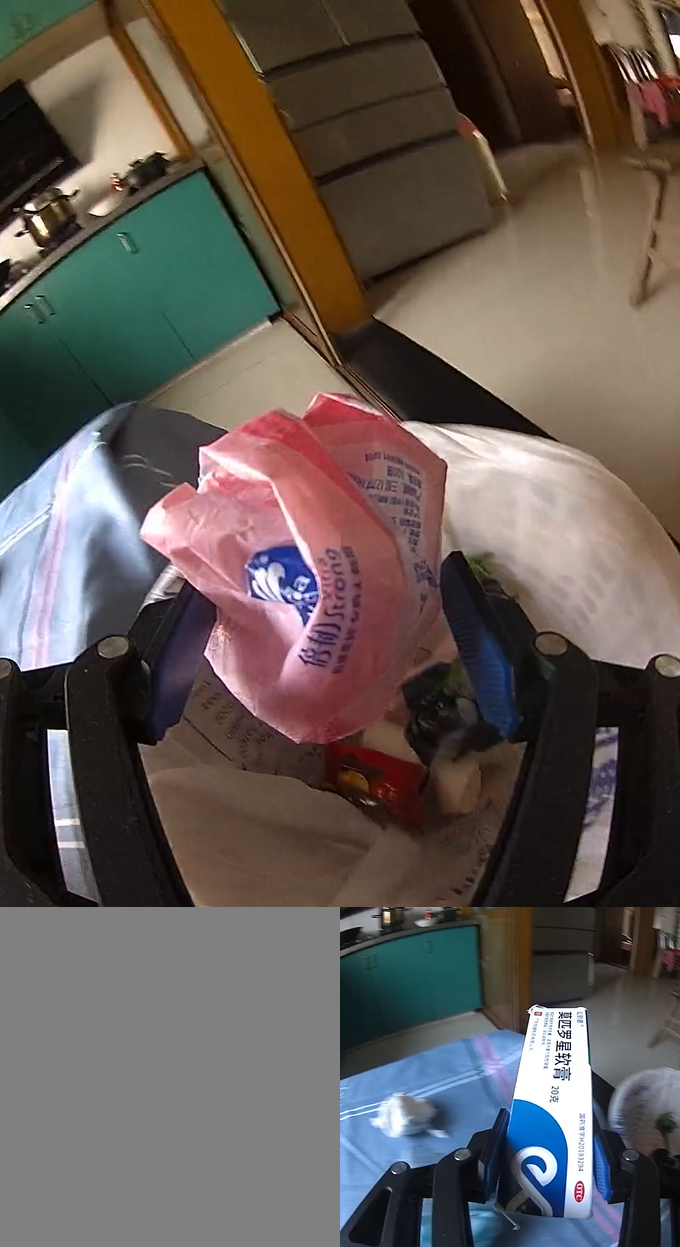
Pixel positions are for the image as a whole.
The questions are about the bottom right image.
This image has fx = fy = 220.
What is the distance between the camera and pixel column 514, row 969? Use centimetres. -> approx. 112 centimetres
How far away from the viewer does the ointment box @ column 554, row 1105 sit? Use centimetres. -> approx. 11 centimetres
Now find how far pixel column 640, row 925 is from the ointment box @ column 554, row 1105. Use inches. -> approx. 176 inches
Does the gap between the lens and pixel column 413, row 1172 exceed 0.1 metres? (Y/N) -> N
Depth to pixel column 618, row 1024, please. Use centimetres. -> approx. 155 centimetres
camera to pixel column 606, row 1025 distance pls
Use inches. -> approx. 61 inches
